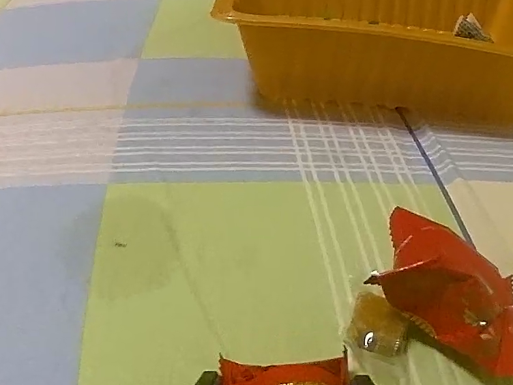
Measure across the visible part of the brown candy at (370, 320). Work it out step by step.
Real size ≈ 2.2 cm
Opposite edges: (351, 315), (408, 331)
Apparent size = √((408 - 351)² + (331 - 315)²) = 59 px
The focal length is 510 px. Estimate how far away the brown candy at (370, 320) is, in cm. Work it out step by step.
Distance from the camera = focal length · real size / apparent size = 510 · 2.2 / 59 = 19.0 cm
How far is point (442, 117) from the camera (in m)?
0.321
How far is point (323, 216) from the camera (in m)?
0.244
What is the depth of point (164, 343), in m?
0.186
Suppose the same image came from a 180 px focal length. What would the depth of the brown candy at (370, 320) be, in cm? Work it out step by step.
Distance from the camera = focal length · real size / apparent size = 180 · 2.2 / 59 = 6.7 cm
